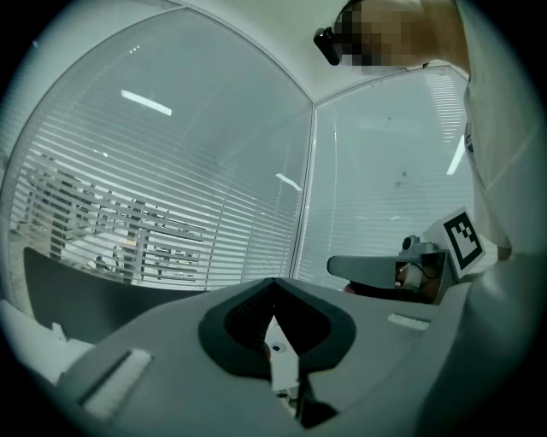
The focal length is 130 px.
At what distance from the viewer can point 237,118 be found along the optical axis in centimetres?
44.1

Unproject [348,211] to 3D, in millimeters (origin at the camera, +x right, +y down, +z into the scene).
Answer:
(350, -21, 557)

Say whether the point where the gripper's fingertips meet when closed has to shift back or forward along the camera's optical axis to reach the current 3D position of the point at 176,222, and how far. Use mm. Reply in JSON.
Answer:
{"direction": "forward", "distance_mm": 213}

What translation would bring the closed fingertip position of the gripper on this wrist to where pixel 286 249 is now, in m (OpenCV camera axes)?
(0.059, 0.122, 0.541)

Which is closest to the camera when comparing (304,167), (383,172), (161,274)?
(161,274)

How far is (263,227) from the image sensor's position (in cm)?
54.8

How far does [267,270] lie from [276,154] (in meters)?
0.56

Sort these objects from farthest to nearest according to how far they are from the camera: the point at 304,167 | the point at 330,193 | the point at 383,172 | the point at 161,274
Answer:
1. the point at 304,167
2. the point at 330,193
3. the point at 383,172
4. the point at 161,274

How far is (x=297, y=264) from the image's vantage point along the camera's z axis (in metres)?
0.66

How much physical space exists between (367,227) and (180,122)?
0.80 m

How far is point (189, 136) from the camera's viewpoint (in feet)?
1.09

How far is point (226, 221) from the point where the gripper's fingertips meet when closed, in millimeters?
368

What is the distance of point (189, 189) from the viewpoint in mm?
347

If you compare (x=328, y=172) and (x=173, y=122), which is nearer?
(x=173, y=122)

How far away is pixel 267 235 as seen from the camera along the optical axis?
1.843 ft

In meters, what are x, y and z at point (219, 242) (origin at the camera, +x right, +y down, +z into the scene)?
(-0.186, 0.093, 0.416)

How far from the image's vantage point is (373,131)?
52.2 centimetres

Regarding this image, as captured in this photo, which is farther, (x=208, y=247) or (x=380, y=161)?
(x=380, y=161)

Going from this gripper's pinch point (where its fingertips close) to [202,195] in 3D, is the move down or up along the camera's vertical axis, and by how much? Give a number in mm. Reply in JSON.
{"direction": "up", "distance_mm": 119}

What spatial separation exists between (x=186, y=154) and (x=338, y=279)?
0.75 m

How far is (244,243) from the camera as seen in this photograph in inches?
19.04

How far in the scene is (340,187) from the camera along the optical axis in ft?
2.01

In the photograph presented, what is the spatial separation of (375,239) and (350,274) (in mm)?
465

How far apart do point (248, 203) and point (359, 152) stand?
628mm

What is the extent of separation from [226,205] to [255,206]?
128mm

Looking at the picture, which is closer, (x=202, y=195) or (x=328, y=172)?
(x=202, y=195)

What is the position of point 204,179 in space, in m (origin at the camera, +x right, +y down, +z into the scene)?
(-0.221, -0.116, 0.378)
